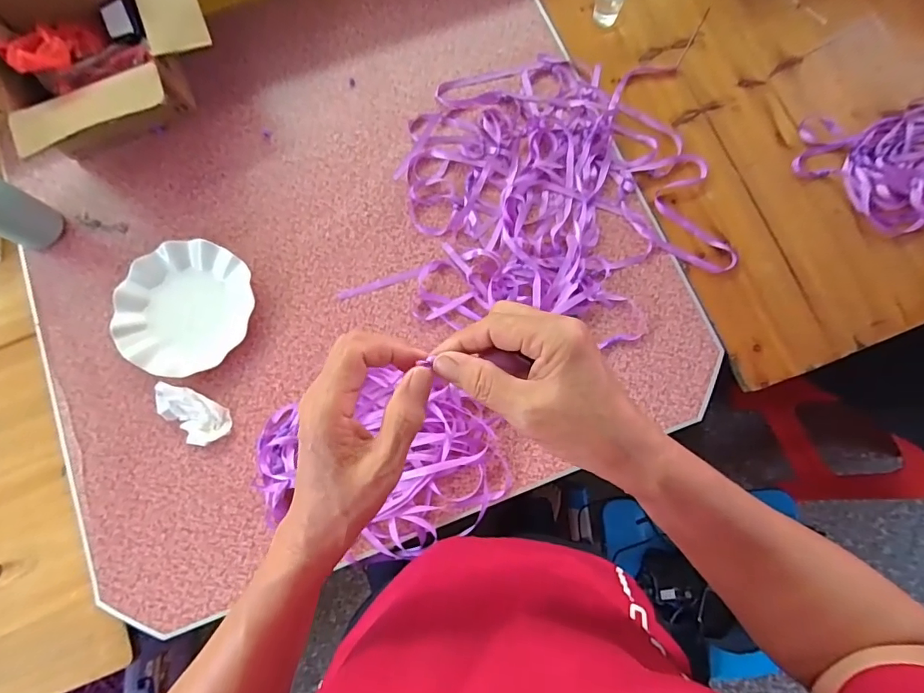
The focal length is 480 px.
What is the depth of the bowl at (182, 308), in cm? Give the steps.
Opposite edges: (113, 308), (254, 308)
True size ≈ 19.1 cm
Size in pixels = 254 - 113 = 141 px
Depth = focal length * true size / size in pixels = 480 * 19.1 / 141 = 65.0 cm
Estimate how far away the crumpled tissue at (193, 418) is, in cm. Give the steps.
Opposite edges: (154, 388), (231, 430)
True size ≈ 11.4 cm
Size in pixels = sqrt((231 - 154)^2 + (430 - 388)^2) = 88 px
Depth = focal length * true size / size in pixels = 480 * 11.4 / 88 = 62.2 cm
